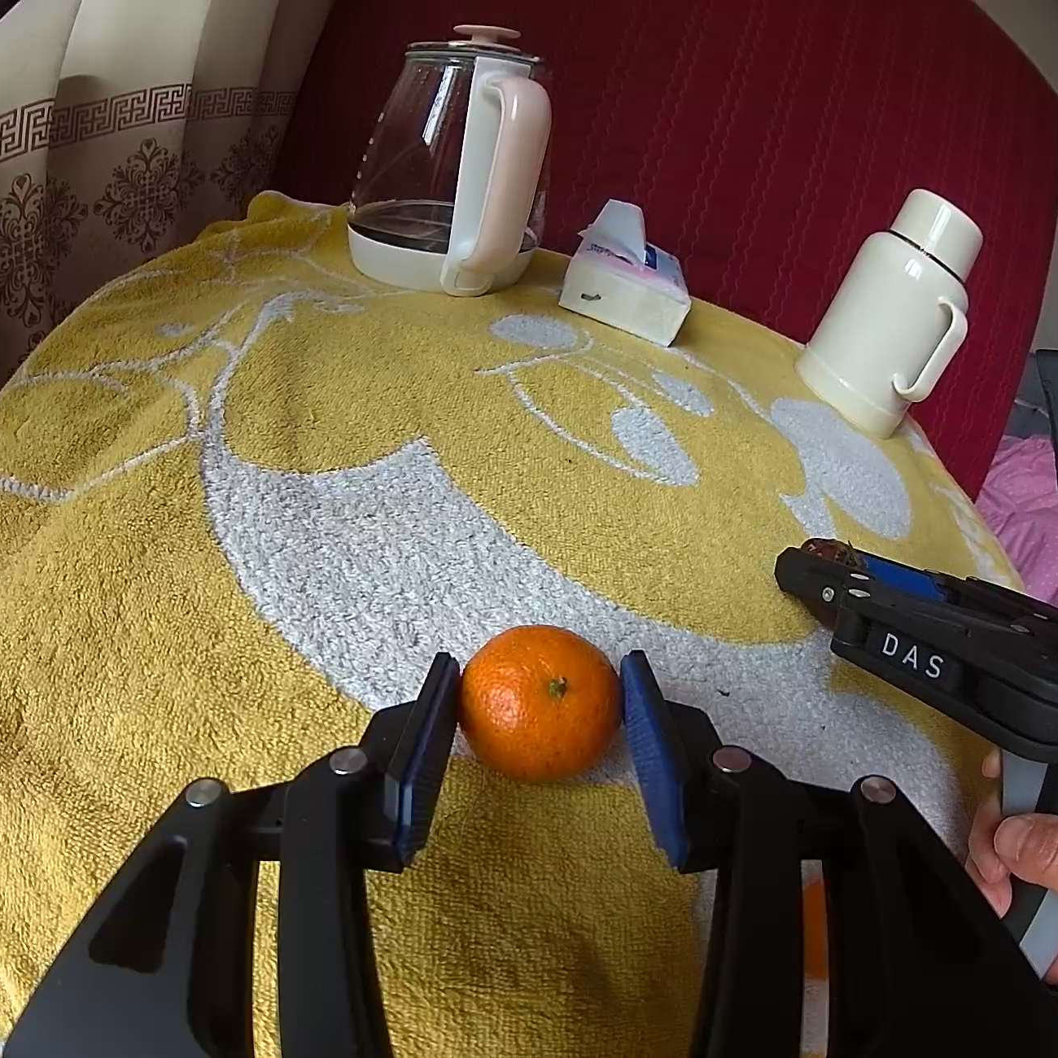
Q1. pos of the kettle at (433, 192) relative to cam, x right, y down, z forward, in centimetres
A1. -7.4, -24.0, 28.4

